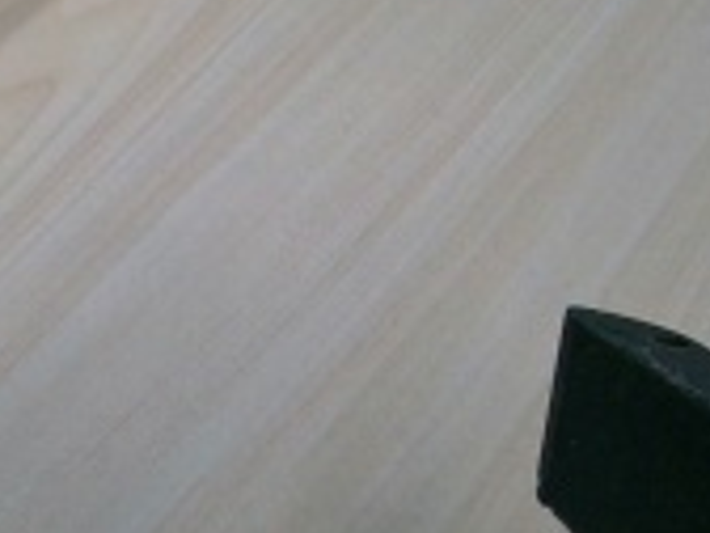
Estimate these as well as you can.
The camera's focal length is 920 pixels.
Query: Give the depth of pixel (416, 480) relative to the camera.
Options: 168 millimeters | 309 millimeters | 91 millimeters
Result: 168 millimeters
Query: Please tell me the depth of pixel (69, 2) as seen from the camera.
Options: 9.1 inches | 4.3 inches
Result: 9.1 inches
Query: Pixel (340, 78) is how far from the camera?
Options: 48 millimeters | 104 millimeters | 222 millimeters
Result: 222 millimeters
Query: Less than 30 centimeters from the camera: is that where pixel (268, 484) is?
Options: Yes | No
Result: Yes
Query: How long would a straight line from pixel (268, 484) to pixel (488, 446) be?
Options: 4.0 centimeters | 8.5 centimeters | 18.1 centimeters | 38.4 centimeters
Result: 4.0 centimeters
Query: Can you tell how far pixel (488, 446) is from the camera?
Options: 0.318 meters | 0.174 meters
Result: 0.174 meters
